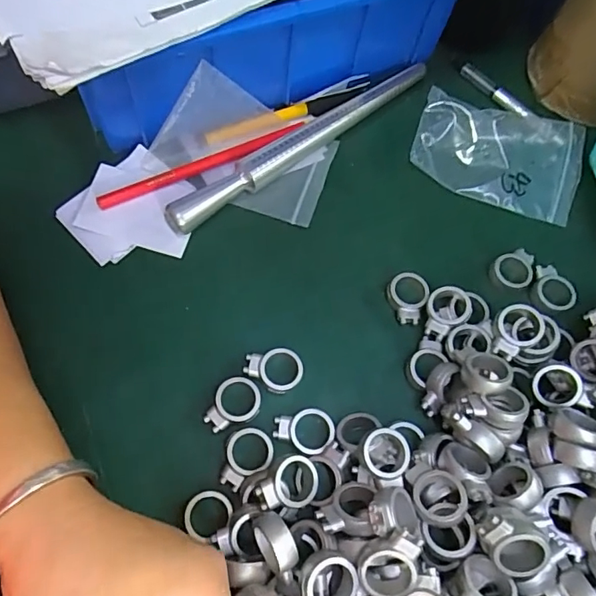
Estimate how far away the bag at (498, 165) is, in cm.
36.1
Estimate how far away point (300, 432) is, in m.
0.271
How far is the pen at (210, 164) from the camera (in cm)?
34.0
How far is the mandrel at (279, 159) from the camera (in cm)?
35.1
